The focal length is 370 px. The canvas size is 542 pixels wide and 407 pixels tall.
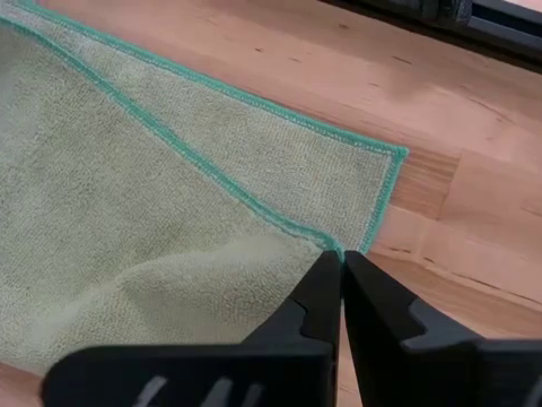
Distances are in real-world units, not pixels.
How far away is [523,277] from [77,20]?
0.305 meters

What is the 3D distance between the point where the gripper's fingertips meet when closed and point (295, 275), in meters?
0.090

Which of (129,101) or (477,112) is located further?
(129,101)

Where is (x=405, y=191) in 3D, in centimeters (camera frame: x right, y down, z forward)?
(7.6, -0.7, 19.9)

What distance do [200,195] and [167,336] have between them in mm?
82

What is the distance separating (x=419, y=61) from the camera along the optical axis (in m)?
0.203

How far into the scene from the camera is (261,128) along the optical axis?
21.5cm

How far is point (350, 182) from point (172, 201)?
103 mm

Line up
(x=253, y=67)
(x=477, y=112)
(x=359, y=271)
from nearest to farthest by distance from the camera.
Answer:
1. (x=359, y=271)
2. (x=477, y=112)
3. (x=253, y=67)

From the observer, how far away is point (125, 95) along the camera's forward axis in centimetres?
23.1

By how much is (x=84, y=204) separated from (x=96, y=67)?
8.4 cm

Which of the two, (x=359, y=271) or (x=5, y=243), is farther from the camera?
(x=5, y=243)

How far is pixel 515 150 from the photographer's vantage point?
7.49 inches

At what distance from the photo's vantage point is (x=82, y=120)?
0.234m

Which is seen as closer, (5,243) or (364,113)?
(364,113)

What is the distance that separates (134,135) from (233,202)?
7.3 centimetres

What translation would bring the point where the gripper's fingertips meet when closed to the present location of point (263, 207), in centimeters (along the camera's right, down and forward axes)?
(-2.5, -1.7, 10.3)

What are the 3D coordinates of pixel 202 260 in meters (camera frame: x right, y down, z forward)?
(-0.037, 0.032, 0.207)

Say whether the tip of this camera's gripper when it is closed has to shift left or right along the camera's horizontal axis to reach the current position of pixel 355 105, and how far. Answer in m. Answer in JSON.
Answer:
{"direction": "right", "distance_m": 0.027}

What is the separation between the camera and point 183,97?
22.4 cm

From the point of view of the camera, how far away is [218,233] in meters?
0.212

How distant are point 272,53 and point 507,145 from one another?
145mm

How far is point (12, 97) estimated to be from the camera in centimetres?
24.3

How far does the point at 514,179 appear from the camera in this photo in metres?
0.189

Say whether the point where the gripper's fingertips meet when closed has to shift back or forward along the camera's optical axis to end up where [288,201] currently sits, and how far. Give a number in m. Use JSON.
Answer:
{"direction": "forward", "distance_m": 0.102}

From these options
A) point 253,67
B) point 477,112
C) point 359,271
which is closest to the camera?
point 359,271

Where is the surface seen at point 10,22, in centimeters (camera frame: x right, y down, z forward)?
(-16.3, -11.4, 24.8)
